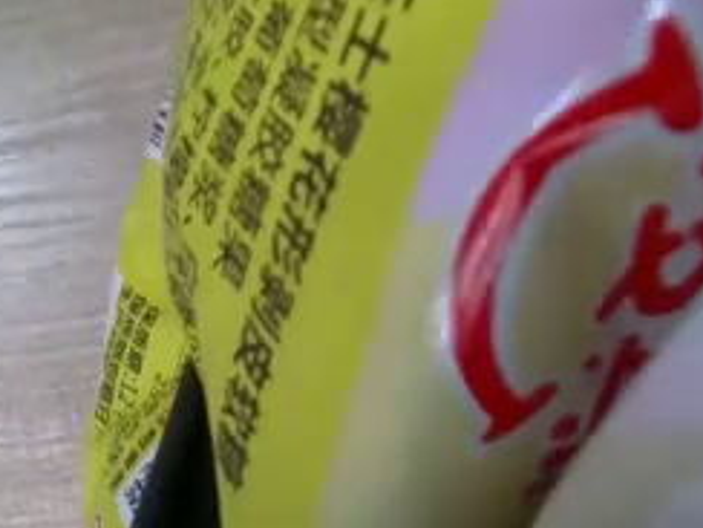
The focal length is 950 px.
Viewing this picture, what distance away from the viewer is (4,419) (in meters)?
0.212

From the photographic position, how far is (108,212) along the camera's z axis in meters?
0.215

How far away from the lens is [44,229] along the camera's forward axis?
215 mm

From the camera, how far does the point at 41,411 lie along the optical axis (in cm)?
21.2

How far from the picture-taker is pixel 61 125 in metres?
0.217
